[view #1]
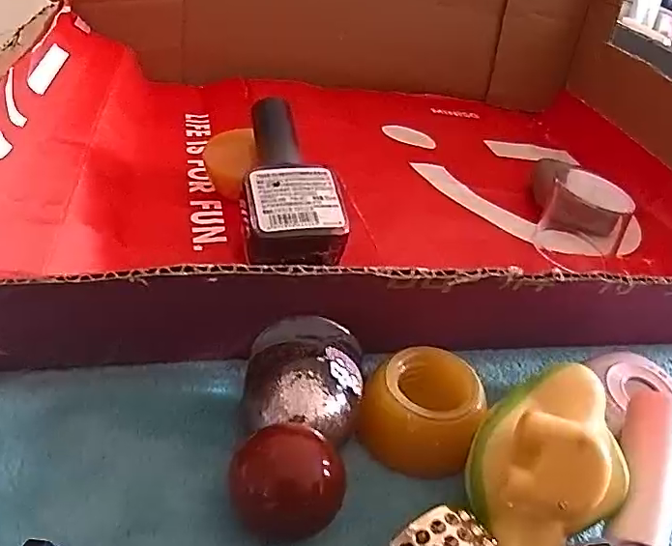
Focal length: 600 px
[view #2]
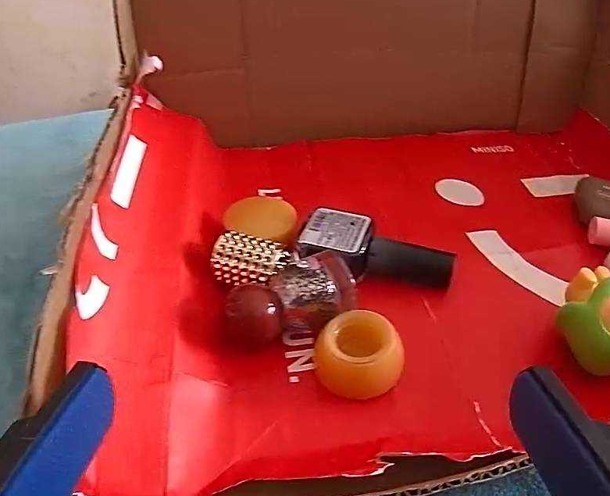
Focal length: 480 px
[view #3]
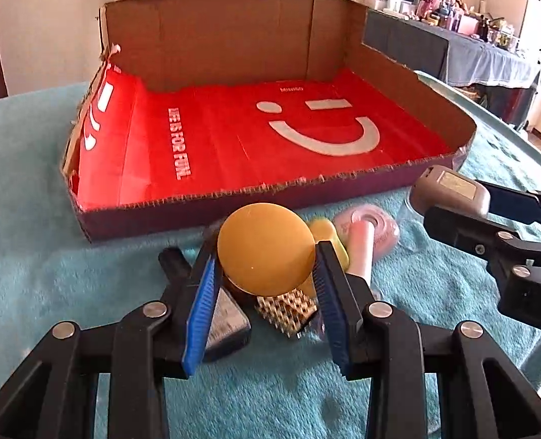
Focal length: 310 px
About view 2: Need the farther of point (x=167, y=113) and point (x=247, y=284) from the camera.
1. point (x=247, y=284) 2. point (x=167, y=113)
2. point (x=167, y=113)
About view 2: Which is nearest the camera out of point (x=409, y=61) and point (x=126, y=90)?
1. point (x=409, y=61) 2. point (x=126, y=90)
2. point (x=126, y=90)
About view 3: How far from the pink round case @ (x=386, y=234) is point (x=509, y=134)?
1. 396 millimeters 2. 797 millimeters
1. 396 millimeters
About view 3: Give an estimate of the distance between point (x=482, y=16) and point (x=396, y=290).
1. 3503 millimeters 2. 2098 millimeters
2. 2098 millimeters
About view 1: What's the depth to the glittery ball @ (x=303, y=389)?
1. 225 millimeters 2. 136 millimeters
2. 136 millimeters
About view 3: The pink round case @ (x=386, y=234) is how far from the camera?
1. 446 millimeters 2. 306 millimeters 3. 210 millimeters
3. 210 millimeters
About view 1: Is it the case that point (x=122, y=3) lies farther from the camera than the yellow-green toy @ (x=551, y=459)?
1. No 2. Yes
2. Yes
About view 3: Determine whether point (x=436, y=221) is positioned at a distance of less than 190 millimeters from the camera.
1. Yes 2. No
1. Yes
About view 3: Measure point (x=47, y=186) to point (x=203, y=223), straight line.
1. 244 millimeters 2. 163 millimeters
2. 163 millimeters
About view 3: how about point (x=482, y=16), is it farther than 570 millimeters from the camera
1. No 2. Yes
2. Yes
